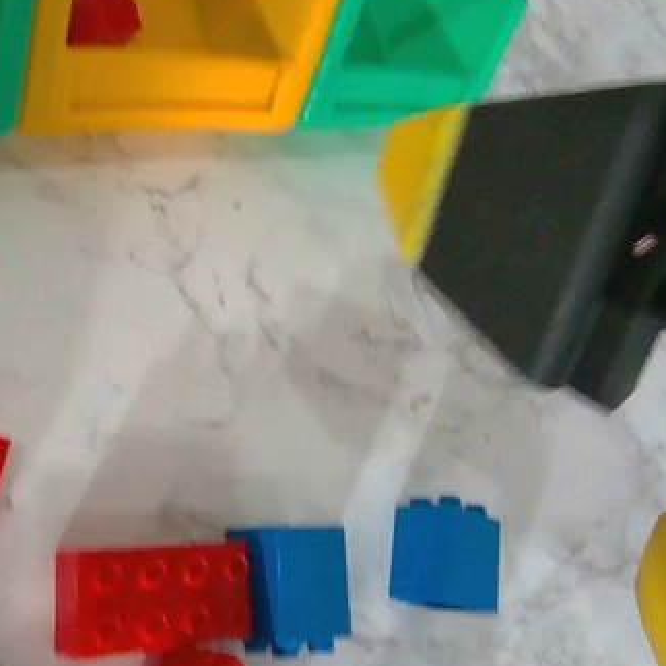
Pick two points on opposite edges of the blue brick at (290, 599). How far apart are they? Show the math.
Actual span ~ 4.2 cm
Opposite edges: (284, 527), (295, 655)
Span in pixels = sqrt((295 - 284)**2 + (655 - 527)**2) = 128 px
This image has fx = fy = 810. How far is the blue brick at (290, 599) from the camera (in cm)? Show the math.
Distance = focal length * actual span / span in pixels = 810 * 4.2 / 128 = 26.6 cm
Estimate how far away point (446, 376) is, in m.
0.39
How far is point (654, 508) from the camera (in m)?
0.47
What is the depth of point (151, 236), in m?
0.31
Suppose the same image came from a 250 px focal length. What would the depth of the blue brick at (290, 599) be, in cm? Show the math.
Distance = focal length * actual span / span in pixels = 250 * 4.2 / 128 = 8.2 cm
